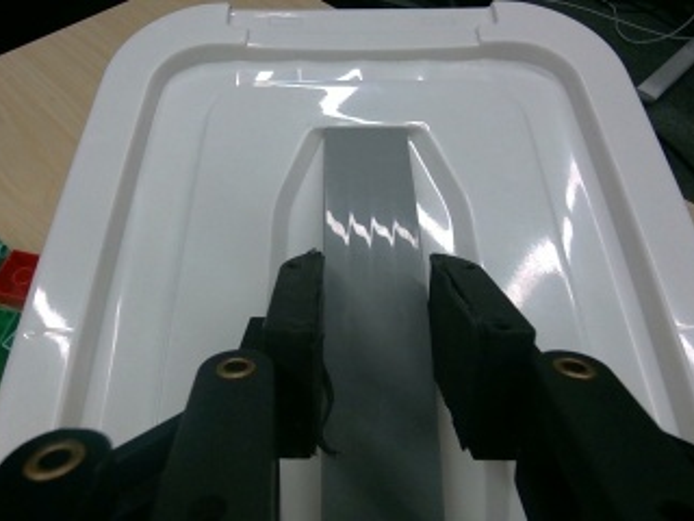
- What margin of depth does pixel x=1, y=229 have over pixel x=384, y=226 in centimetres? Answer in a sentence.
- Relative to pixel x=384, y=226, pixel x=1, y=229 is further back by 19 centimetres.
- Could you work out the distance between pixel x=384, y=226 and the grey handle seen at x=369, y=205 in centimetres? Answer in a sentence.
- The grey handle seen at x=369, y=205 lies at a distance from pixel x=384, y=226 of about 1 centimetre.
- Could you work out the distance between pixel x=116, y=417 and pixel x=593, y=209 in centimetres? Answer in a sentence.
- The straight-line distance between pixel x=116, y=417 and pixel x=593, y=209 is 16 centimetres.
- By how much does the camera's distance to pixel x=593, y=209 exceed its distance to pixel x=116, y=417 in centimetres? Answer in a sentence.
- Compared with pixel x=116, y=417, pixel x=593, y=209 is farther from the lens by 4 centimetres.
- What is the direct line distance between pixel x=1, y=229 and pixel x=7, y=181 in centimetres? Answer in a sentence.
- The direct distance between pixel x=1, y=229 and pixel x=7, y=181 works out to 5 centimetres.
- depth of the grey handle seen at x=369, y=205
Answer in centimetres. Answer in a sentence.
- The camera is separated from the grey handle seen at x=369, y=205 by 15 centimetres.
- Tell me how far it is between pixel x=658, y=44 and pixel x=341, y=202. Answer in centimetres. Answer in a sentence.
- Going straight from pixel x=658, y=44 to pixel x=341, y=202 covers 195 centimetres.
